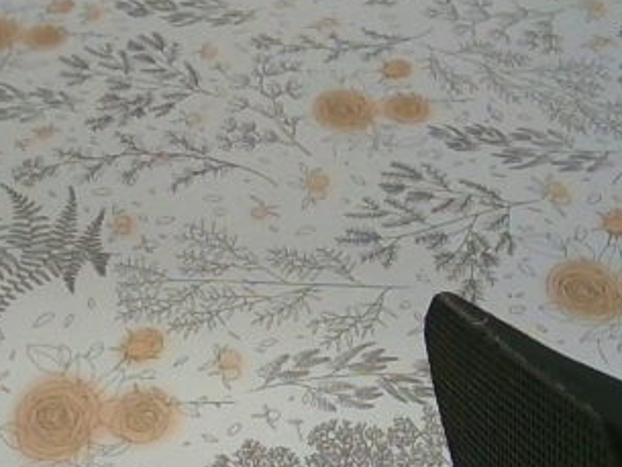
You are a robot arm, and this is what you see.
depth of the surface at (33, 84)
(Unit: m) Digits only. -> 0.520
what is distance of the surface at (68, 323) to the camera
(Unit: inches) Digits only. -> 16.0
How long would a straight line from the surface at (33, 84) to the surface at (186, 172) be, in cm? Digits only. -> 13.5
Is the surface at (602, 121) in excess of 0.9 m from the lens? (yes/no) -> No
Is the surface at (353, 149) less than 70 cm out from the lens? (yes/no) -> Yes
